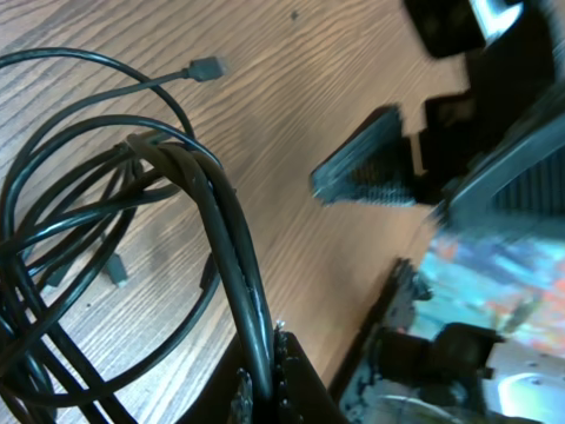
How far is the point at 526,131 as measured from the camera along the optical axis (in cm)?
13.5

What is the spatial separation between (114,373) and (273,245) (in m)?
0.199

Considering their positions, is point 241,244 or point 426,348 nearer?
point 241,244

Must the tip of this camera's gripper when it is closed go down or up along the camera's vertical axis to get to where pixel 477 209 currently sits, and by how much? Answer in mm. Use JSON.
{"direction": "up", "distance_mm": 35}

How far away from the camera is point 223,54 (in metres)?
0.383

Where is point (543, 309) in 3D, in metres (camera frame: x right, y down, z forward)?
(0.728, 0.272, 1.083)

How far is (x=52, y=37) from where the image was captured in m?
0.277

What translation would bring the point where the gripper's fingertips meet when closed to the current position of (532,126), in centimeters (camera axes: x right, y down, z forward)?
(9.1, -6.4, 4.0)

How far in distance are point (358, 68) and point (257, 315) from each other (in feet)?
1.744

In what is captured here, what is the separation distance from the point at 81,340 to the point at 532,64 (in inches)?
13.30

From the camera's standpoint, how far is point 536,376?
365mm

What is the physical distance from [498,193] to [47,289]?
0.278 metres

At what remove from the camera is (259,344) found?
7.3cm

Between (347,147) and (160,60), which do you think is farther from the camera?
(160,60)

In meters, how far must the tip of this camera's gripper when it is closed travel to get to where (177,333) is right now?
0.247

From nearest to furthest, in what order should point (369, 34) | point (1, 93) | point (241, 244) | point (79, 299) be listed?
1. point (241, 244)
2. point (1, 93)
3. point (79, 299)
4. point (369, 34)

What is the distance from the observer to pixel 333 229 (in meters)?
0.496

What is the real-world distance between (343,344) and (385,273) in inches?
5.20

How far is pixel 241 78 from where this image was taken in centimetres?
39.9

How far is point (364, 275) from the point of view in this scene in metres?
0.542

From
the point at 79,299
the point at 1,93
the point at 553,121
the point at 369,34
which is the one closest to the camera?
the point at 553,121

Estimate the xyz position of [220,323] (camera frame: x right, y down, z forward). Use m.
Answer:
(-0.061, 0.109, 0.374)

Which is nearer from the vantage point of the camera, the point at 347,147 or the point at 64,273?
the point at 347,147

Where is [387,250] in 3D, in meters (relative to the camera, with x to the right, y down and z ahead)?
(0.159, 0.058, 0.584)

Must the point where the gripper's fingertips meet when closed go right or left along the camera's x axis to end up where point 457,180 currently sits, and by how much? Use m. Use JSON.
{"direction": "right", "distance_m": 0.064}

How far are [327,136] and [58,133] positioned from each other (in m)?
0.316

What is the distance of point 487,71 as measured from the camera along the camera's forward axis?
0.667 ft
